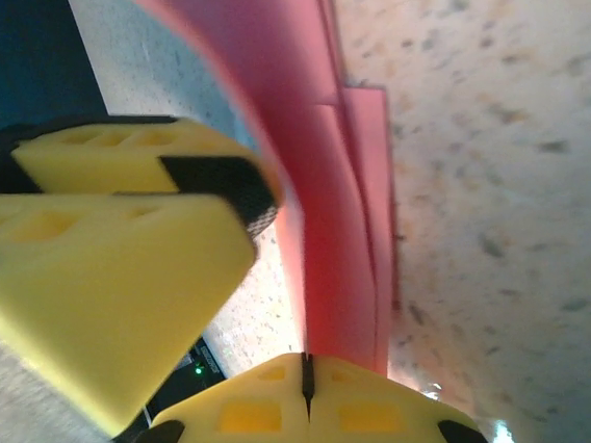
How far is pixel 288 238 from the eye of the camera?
12.3 cm

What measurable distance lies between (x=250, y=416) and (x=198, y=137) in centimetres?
6.2

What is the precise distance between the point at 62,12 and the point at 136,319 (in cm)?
58.2

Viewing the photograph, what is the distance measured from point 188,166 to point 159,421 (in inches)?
1.97

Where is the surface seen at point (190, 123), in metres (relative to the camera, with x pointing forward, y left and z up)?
(0.106, 0.027, 0.025)

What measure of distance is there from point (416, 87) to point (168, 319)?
5.3 cm

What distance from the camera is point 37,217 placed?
0.07 metres

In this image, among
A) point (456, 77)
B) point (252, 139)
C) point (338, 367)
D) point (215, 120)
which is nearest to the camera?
point (456, 77)

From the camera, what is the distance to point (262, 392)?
0.235ft

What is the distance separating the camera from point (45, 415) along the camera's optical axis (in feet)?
0.21

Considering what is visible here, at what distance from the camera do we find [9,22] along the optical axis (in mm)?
495

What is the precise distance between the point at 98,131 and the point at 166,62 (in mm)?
86

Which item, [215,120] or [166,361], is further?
[215,120]

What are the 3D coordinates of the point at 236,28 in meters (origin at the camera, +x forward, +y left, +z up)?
(0.081, 0.012, 0.038)

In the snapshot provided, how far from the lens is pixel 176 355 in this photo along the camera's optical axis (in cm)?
6.7

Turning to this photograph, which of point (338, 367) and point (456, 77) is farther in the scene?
point (338, 367)

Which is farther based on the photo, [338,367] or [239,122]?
[239,122]

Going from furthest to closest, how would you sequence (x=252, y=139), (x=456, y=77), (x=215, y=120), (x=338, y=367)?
(x=215, y=120) > (x=252, y=139) > (x=338, y=367) > (x=456, y=77)

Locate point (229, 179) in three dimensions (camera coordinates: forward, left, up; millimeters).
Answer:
(88, 14, 9)

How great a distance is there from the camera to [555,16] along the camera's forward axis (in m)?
0.04

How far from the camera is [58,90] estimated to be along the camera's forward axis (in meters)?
0.54

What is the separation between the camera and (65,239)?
62 millimetres
